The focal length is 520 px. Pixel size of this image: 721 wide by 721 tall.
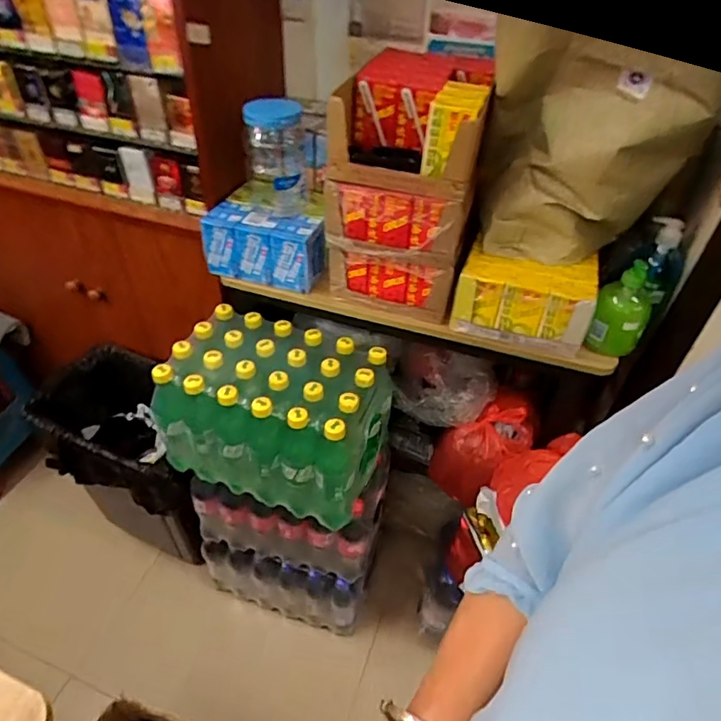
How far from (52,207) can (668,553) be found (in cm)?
118.3

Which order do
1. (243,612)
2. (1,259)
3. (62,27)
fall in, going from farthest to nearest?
(243,612) → (1,259) → (62,27)

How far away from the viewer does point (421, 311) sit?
2.768ft

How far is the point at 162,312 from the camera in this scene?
1.17 meters

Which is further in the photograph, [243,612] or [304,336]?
[243,612]

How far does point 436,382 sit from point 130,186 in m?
0.70

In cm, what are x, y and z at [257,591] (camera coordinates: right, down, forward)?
(-24.0, 54.0, 121.2)

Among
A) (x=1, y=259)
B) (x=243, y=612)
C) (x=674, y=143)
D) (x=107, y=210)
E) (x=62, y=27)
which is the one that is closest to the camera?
(x=674, y=143)

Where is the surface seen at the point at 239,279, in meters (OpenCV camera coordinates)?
(-0.216, -0.144, 0.928)

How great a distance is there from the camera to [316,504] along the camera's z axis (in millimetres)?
878

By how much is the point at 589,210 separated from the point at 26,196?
1.04m

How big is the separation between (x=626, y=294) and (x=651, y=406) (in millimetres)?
547

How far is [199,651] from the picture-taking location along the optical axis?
1.35m

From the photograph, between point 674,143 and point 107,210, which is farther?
point 107,210

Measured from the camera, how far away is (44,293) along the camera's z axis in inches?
48.39

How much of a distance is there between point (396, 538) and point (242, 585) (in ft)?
1.26

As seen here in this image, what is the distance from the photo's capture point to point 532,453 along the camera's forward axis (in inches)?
33.95

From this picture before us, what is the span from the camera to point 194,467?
94.5 centimetres

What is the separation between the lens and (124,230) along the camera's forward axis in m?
1.03

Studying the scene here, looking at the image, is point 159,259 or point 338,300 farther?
point 159,259

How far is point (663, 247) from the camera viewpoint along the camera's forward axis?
768mm

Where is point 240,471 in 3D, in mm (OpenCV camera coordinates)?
(-207, 192, 897)

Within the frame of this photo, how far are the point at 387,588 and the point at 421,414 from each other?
527 mm
